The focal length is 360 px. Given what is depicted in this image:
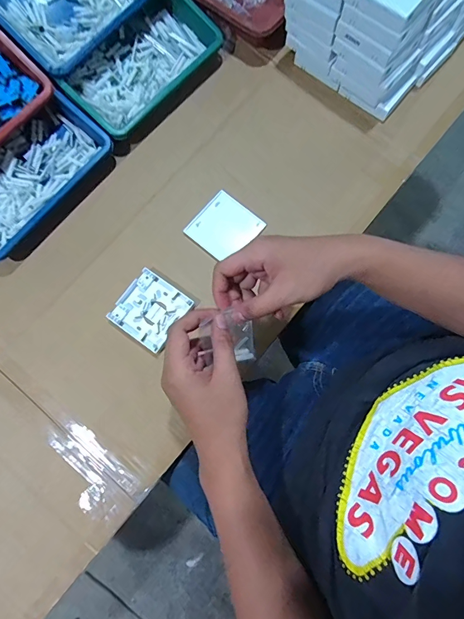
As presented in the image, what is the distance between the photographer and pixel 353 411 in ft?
1.14

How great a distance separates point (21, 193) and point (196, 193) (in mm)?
248

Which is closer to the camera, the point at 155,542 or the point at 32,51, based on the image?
the point at 32,51

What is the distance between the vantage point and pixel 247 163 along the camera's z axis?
552 mm

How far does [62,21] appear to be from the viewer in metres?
0.52

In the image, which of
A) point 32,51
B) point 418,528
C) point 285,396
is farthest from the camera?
point 32,51

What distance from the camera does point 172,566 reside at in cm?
111.5

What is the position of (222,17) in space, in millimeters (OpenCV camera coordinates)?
(-14, -446, 556)

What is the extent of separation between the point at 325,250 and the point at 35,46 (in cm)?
49.6

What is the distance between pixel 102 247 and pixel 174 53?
12.83 inches

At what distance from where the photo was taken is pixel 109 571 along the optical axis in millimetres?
1087

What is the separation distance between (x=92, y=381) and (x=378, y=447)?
0.35 meters

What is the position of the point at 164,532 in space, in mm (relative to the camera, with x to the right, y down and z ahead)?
(-209, 696, 1134)

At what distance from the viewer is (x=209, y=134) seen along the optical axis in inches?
21.41

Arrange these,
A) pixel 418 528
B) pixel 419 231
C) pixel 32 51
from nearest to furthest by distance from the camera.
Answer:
pixel 418 528
pixel 32 51
pixel 419 231

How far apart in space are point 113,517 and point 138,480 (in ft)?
0.17

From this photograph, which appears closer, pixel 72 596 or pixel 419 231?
pixel 72 596

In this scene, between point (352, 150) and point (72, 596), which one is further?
point (72, 596)

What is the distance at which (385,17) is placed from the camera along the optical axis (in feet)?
1.42

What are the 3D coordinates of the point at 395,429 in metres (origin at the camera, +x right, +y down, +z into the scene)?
(0.138, 0.101, 0.306)

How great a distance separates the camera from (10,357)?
0.49m

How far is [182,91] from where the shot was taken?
1.871ft

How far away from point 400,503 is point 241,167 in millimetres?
470
